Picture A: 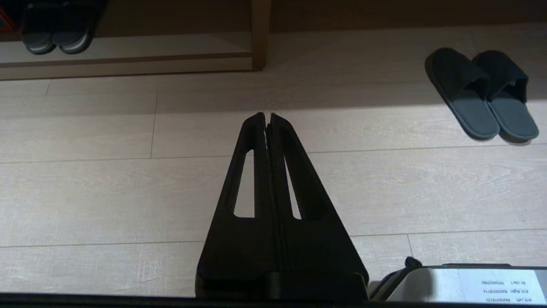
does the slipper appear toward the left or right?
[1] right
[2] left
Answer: 1
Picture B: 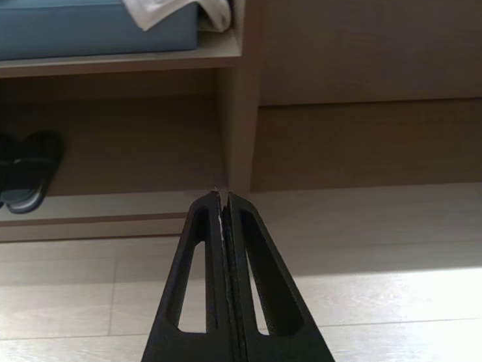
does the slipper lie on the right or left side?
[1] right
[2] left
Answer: 2
